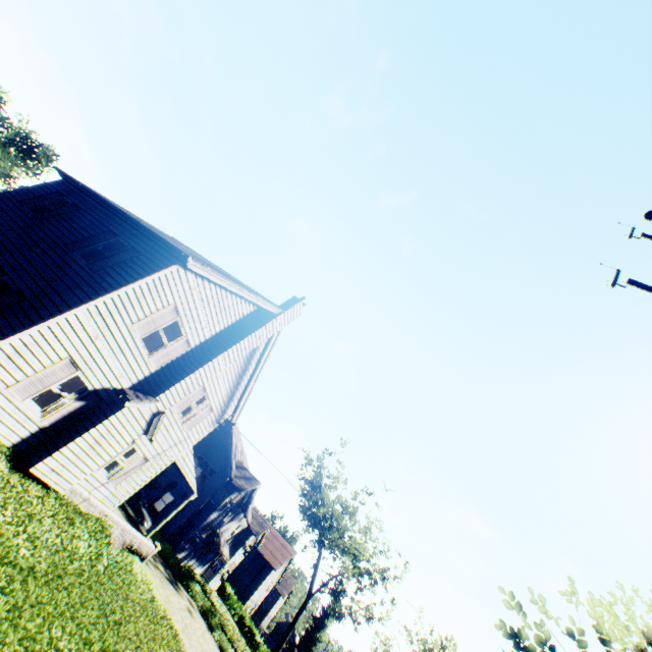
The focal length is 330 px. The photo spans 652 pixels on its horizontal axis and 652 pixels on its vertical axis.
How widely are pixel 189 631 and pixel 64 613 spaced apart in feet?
46.1

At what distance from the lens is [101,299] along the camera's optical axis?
9797mm

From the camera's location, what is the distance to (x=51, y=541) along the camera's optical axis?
10.5 metres

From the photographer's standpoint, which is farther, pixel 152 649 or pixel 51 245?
pixel 152 649

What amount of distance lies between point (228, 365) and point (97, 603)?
898 centimetres

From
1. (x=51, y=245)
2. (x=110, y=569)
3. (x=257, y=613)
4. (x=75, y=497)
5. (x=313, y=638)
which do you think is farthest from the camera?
(x=257, y=613)

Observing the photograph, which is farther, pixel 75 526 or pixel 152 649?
pixel 152 649

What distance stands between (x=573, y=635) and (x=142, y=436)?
48.7ft

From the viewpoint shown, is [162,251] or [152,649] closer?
[162,251]

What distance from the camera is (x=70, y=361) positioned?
32.8ft

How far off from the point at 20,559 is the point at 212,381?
8474mm

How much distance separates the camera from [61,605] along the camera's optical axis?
8.66 m

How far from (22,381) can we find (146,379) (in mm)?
3795

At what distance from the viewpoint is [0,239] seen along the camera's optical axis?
1176 cm

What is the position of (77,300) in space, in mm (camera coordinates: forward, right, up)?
(9688, -7372, 772)

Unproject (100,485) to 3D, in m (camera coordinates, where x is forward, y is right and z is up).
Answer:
(13.49, -9.34, -6.60)

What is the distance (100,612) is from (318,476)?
31.6m

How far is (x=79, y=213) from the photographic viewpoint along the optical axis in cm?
1347

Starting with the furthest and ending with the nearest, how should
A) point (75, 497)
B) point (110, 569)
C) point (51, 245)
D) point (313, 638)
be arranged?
point (313, 638) → point (110, 569) → point (75, 497) → point (51, 245)

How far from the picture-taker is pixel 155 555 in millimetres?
23469

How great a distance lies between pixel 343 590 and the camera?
3569cm

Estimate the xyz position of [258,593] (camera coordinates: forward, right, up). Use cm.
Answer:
(4856, -1009, -3984)

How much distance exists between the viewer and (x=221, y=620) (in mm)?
29516
